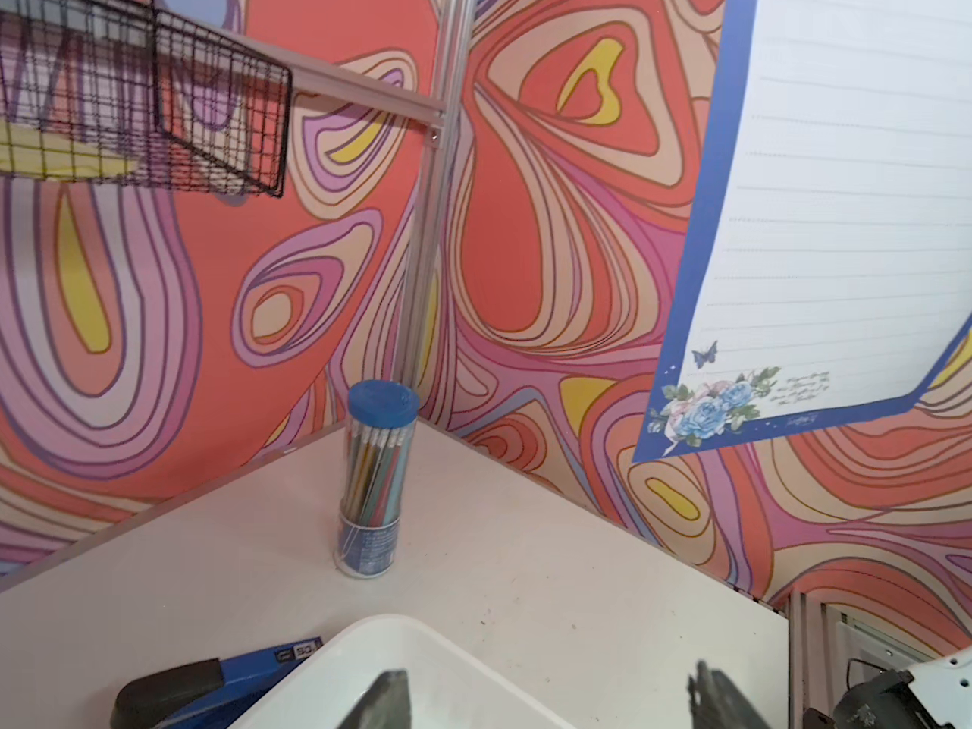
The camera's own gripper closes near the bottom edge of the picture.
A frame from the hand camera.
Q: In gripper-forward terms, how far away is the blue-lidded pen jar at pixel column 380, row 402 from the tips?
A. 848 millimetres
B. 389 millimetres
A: B.
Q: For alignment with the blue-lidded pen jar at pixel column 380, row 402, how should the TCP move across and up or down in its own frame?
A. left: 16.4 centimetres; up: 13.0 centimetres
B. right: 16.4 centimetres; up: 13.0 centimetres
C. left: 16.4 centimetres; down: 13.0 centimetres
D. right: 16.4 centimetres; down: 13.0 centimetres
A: C.
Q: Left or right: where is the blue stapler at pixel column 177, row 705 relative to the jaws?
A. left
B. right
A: A.
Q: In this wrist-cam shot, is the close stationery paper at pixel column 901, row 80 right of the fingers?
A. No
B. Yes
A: B.
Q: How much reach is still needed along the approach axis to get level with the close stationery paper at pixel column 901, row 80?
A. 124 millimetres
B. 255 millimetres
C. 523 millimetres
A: A.
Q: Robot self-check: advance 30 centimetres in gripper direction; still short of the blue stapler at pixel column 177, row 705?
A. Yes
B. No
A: B.
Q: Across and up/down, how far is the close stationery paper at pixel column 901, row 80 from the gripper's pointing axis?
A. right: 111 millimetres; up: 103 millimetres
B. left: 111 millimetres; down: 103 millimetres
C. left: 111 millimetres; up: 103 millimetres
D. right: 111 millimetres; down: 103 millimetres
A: A.
